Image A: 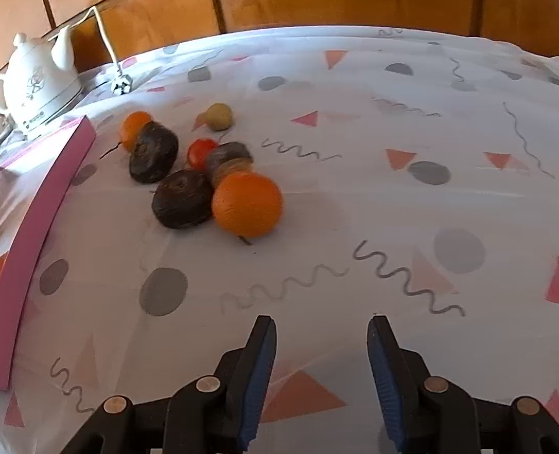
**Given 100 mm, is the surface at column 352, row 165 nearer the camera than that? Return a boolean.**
false

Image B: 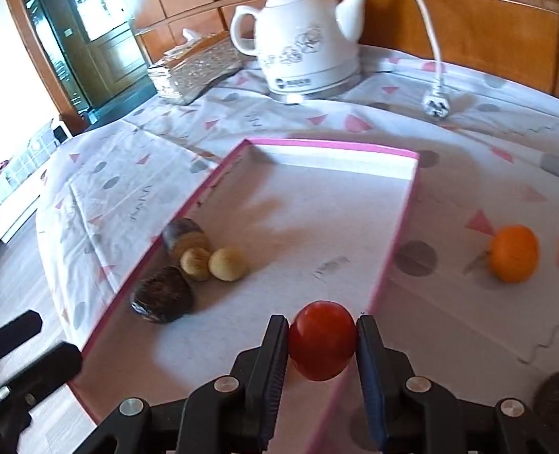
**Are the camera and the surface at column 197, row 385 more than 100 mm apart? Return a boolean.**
true

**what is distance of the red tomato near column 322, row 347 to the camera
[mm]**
103 mm

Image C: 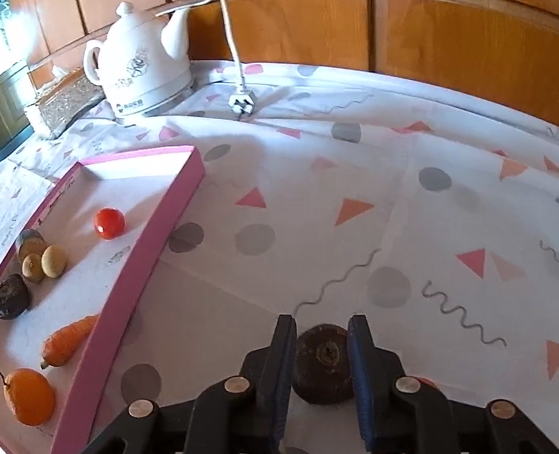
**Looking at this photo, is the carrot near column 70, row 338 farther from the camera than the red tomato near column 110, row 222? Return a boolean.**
false

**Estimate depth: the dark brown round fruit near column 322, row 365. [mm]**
149 mm

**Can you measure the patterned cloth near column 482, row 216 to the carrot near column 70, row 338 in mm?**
332 mm

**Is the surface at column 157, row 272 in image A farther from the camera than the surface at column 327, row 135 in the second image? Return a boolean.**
false

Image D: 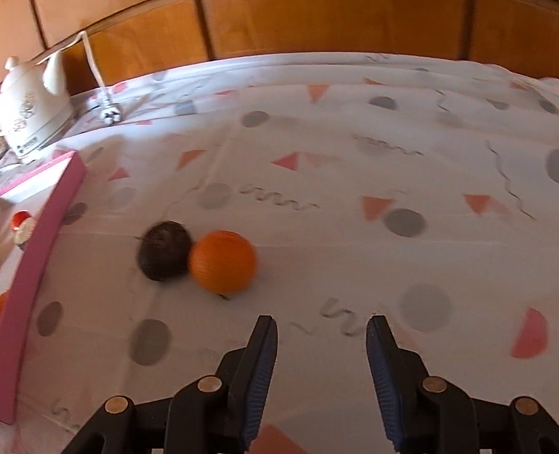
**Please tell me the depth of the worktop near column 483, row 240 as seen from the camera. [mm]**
187 mm

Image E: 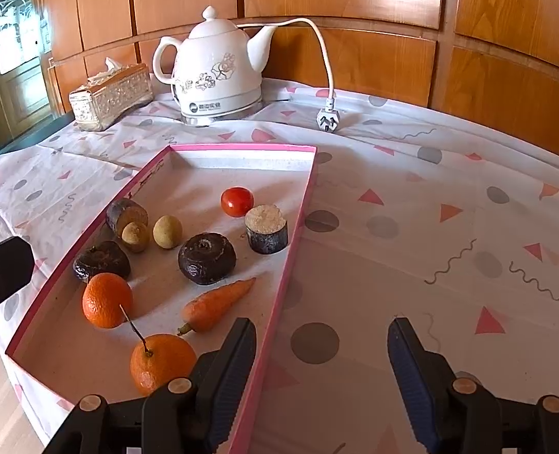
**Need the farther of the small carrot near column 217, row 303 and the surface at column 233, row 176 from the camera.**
the surface at column 233, row 176

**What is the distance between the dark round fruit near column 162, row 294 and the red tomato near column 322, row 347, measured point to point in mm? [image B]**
159 mm

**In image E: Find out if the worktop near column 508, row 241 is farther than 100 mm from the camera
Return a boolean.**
true

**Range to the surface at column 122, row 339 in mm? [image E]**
197 mm

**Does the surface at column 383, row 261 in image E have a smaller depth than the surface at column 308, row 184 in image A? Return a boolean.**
false

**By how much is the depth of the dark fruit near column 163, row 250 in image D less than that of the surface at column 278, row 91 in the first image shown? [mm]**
109 mm

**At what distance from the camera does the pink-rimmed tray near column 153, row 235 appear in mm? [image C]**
228 mm

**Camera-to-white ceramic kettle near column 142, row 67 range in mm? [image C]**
396 mm

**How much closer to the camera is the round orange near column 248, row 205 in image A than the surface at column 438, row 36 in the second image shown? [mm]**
187 mm

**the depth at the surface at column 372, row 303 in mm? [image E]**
215 mm

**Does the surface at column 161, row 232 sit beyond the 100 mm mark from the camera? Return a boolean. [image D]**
true

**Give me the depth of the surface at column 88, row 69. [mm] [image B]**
3222 mm

